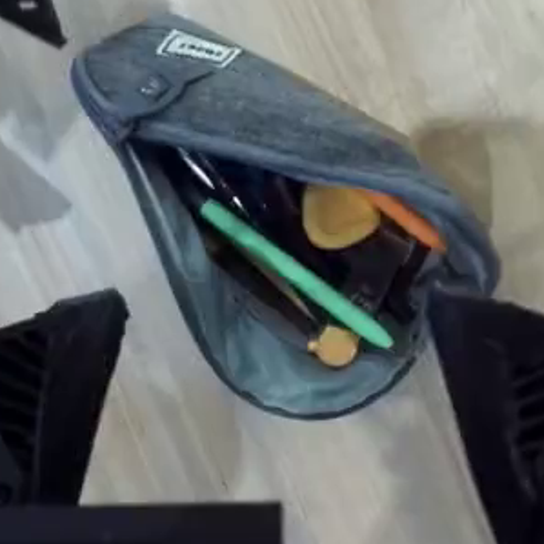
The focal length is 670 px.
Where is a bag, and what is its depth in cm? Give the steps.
Location: (273, 215)
Endpoints: (104, 39), (411, 363)
Size in pixels = √((411 − 104)² + (363 − 39)²) = 446 px
Real size ≈ 21.7 cm
Distance from the camera = focal length × real size / size in pixels = 670 × 21.7 / 446 = 32.6 cm
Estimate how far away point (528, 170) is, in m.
0.333
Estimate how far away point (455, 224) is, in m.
0.262
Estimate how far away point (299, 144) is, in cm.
27.5
